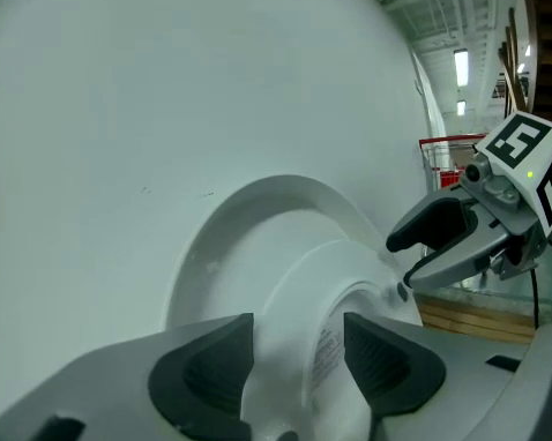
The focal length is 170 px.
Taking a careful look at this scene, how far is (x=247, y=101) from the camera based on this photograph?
21.5cm

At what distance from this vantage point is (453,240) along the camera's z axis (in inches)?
4.16

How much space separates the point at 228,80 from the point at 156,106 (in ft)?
0.331

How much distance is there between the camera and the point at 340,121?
1.104 ft

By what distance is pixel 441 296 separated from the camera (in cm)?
74.7

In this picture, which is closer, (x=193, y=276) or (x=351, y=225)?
(x=193, y=276)

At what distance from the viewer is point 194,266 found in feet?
0.454

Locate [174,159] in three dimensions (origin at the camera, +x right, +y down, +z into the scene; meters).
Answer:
(-0.101, -0.060, 0.163)

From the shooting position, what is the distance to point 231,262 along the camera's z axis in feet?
0.552

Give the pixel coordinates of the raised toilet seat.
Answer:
[306,312]

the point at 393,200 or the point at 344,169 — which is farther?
the point at 393,200

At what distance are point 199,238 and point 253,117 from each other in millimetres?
178

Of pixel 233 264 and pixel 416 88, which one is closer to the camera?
pixel 233 264

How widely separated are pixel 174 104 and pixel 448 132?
6.127 metres

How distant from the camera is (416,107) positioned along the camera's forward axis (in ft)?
3.014

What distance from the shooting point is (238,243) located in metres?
0.176

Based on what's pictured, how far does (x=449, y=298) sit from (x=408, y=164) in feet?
2.867

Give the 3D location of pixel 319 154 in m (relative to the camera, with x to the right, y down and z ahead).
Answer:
(0.074, -0.118, 0.293)
